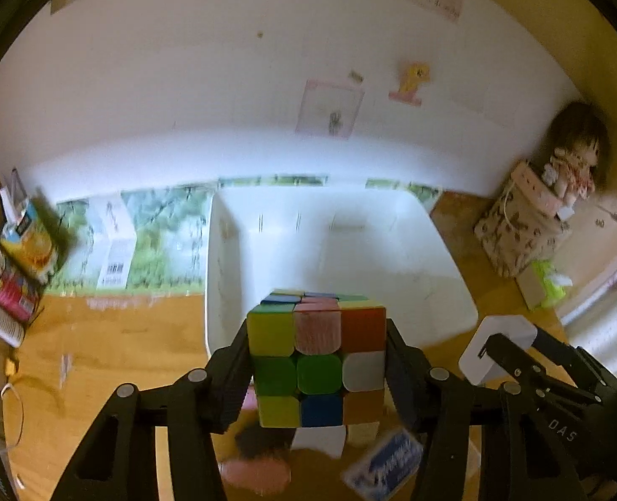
Distance between pixel [460, 269] and the scrambled colour cube @ [319, 370] please
[centimetres] Return JSON.

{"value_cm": 43.9}

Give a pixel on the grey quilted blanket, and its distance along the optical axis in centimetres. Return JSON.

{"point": null, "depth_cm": null}

Estimate the distance from the camera to pixel [399, 451]. [centimetres] Return JSON.

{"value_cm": 20.4}

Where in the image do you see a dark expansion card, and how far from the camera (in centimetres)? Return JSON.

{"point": null, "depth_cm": null}

